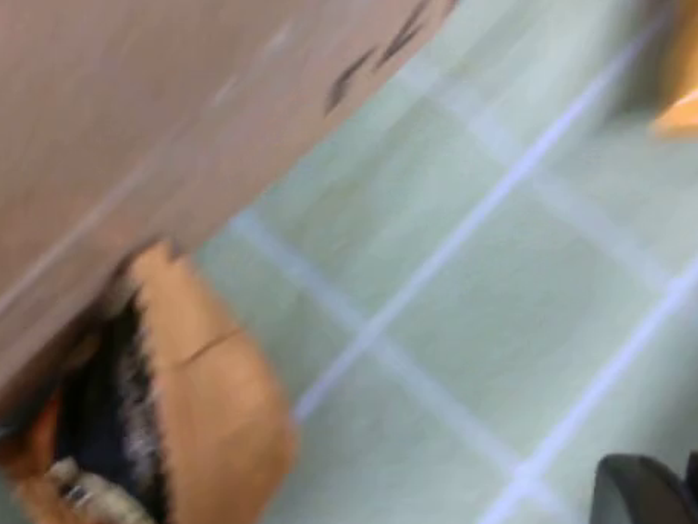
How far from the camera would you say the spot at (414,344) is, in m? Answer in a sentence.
I'd estimate 0.213 meters.

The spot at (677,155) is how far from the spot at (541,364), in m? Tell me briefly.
Around 0.067 meters.

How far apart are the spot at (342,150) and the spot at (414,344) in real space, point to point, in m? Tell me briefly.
0.051 meters or so.

